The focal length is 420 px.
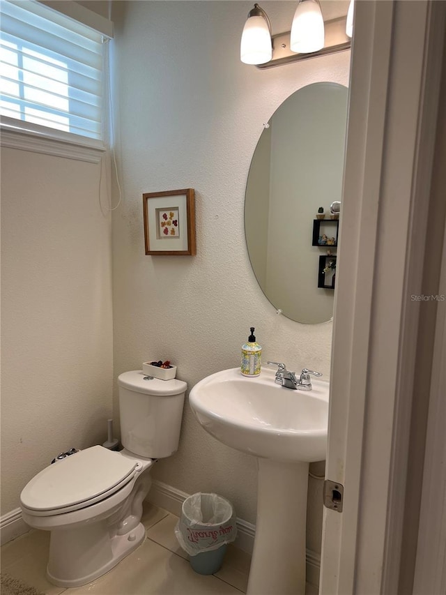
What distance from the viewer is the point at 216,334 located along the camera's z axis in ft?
6.10

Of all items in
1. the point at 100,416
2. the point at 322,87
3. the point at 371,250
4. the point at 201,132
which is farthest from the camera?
the point at 100,416

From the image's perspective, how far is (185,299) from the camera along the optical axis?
195 centimetres

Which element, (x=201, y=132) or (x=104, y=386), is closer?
(x=201, y=132)

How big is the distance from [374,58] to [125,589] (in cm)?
191

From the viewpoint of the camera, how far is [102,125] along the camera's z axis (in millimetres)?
2131

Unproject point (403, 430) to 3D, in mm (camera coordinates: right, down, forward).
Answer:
(280, 205, 644)

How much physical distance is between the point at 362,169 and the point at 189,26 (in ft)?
5.16

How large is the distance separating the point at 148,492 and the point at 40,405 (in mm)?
683

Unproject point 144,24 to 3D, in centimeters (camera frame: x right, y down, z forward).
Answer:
(-37, -128, 195)

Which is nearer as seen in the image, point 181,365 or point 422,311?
point 422,311

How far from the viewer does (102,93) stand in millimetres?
2117

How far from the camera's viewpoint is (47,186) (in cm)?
192

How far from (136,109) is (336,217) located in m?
1.17

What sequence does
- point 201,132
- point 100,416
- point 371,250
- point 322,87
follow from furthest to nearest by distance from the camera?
point 100,416 → point 201,132 → point 322,87 → point 371,250

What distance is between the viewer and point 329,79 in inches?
57.2

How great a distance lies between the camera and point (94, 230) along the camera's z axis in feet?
7.00

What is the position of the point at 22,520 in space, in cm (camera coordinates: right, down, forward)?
(-92, 103, 192)

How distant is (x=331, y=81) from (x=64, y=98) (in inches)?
49.8

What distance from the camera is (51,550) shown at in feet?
5.48

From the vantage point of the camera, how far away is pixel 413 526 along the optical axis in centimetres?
69

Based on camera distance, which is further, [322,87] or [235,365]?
[235,365]

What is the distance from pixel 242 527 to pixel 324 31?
197 cm
